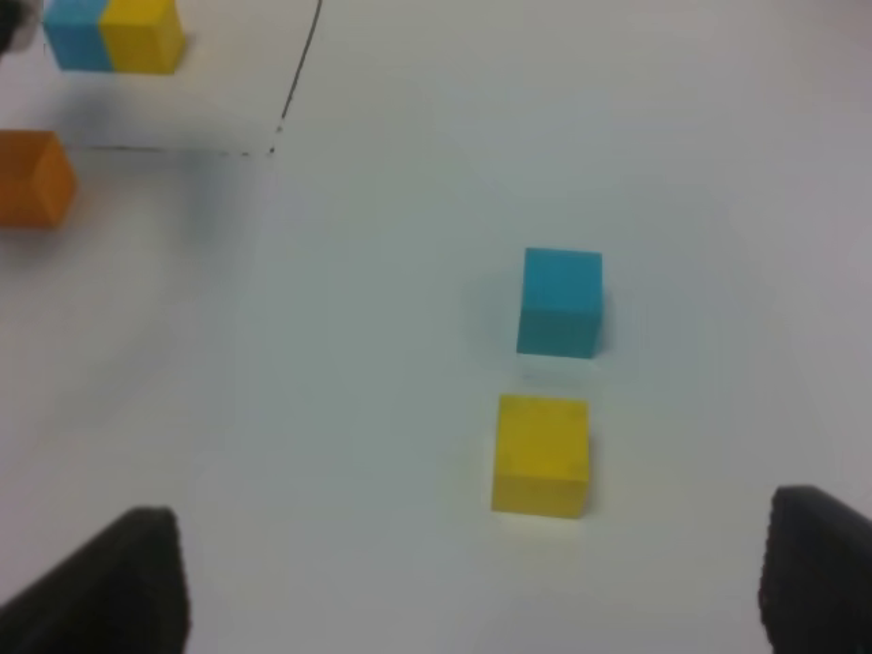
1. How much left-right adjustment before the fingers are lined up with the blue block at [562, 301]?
Right by 2.7 inches
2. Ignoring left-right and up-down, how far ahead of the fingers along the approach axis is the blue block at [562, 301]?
11.5 inches
